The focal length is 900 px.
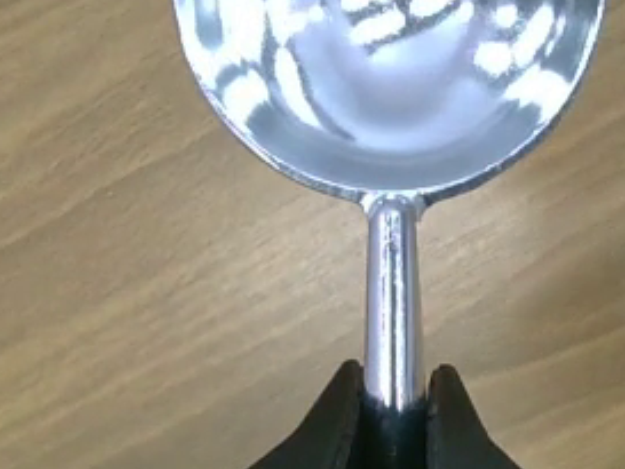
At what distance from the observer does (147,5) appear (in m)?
0.250

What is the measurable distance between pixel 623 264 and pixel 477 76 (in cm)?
11.1

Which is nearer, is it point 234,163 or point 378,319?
point 378,319

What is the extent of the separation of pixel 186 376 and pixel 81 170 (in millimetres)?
64

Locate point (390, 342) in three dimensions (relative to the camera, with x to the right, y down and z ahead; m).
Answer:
(0.011, 0.015, 0.122)

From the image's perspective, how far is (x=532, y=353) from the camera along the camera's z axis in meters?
0.220

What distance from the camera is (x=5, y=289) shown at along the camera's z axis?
26.9 cm

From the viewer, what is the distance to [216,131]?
0.245 meters

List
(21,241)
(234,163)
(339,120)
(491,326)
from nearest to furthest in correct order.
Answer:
1. (339,120)
2. (491,326)
3. (234,163)
4. (21,241)

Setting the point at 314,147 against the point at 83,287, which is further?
the point at 83,287

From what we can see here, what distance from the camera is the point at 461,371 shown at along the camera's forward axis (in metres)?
0.227

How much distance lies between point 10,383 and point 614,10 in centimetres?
19.6

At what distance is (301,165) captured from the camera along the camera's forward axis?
12.2 cm

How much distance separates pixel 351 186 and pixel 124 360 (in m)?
0.155

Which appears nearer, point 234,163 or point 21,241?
point 234,163

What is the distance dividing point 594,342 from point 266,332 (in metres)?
0.086

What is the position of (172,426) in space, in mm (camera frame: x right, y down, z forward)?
(-38, 54, 255)

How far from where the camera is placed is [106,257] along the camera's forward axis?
258 mm

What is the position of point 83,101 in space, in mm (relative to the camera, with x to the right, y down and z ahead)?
(-61, -36, 258)

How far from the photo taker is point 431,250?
0.747 ft

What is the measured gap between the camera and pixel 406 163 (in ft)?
0.393

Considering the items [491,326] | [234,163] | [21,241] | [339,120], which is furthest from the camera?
[21,241]
